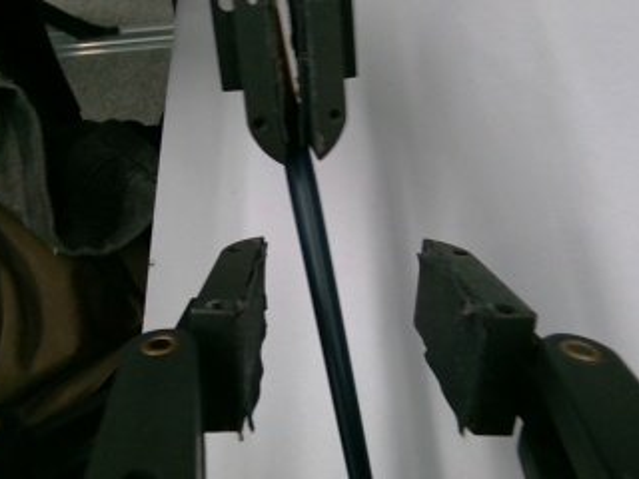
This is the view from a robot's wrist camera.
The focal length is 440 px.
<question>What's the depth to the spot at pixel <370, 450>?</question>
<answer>18.6 centimetres</answer>
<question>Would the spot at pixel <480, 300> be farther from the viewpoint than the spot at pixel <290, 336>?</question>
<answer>no</answer>
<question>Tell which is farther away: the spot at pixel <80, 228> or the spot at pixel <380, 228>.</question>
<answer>the spot at pixel <80, 228></answer>
